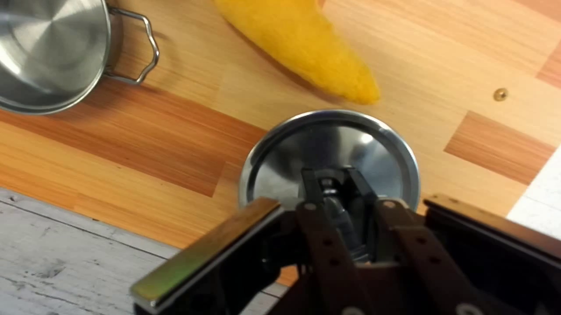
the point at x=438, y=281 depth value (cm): 7.9
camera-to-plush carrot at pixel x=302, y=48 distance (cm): 18.6
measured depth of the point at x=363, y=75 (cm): 19.1
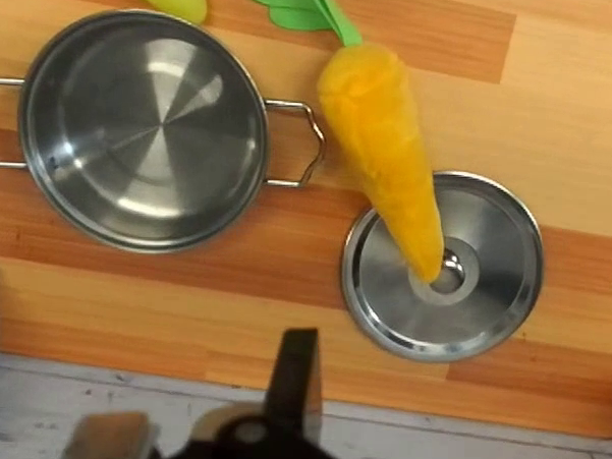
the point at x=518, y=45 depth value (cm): 34.2
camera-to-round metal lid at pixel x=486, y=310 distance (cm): 37.6
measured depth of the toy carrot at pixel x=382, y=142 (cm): 32.3
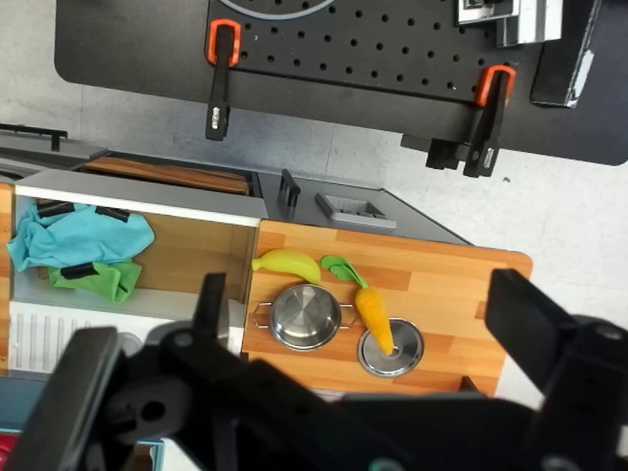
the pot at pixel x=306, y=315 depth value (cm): 69.3
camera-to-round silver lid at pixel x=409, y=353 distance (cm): 73.8
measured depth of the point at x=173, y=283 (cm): 77.9
